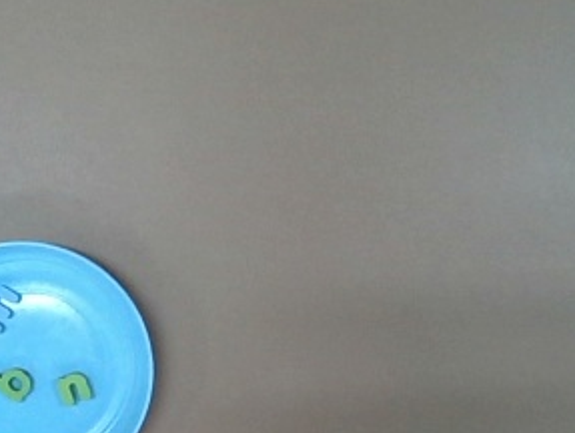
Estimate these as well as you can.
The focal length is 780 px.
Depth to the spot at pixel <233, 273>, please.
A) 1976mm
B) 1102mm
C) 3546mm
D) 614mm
D) 614mm
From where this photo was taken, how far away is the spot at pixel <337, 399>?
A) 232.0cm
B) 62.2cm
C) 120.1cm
B) 62.2cm
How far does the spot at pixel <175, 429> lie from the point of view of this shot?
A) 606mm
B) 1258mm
A) 606mm
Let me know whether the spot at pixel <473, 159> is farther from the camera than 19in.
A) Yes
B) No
A) Yes
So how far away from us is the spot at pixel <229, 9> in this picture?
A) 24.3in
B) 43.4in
A) 24.3in
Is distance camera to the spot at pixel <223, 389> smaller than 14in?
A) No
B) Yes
A) No
